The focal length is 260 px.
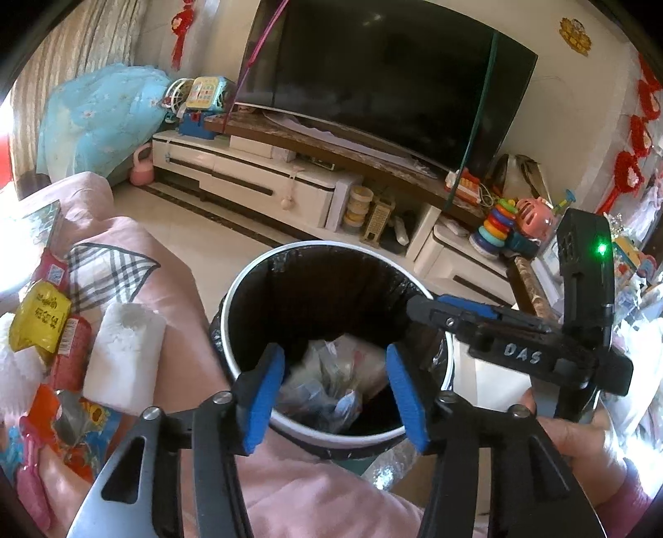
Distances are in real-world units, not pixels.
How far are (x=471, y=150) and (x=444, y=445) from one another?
1.030 m

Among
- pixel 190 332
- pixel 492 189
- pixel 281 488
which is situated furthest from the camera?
pixel 492 189

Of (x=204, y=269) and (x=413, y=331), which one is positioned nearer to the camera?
(x=413, y=331)

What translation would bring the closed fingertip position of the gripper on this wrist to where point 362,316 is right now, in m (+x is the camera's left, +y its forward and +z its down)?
(-0.032, 0.169, 0.004)

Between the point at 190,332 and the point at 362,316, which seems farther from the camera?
the point at 362,316

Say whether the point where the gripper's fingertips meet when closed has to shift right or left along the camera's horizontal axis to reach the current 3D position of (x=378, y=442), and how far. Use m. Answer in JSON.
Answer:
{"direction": "right", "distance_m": 0.028}

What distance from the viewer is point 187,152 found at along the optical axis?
98.0 centimetres

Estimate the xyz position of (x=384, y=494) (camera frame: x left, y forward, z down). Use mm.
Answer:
(-36, 135, 152)

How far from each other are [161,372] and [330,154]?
0.871 metres

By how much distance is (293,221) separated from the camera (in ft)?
3.369

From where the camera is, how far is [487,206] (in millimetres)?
820

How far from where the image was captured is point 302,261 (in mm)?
261

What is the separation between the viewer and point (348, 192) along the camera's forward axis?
3.017 feet

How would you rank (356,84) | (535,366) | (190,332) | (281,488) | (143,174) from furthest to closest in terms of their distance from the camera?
(143,174)
(356,84)
(190,332)
(281,488)
(535,366)

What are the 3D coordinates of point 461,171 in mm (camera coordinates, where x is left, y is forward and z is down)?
(-440, 748, -389)

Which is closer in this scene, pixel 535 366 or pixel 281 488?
pixel 535 366

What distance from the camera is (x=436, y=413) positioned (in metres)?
0.067

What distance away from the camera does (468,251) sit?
849 mm

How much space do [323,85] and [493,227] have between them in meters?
0.885

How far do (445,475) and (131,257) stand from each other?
0.293 meters

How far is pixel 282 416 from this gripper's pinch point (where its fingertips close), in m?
0.056

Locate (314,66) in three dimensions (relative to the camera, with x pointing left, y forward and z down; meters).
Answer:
(0.088, 0.781, -0.919)

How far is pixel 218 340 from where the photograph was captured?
0.191 metres

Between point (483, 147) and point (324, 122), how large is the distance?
655mm

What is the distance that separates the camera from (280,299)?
26.4cm

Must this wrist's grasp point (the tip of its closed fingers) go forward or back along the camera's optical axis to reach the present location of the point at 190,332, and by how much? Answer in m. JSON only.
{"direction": "forward", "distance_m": 0.048}

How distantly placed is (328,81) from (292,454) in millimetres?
1166
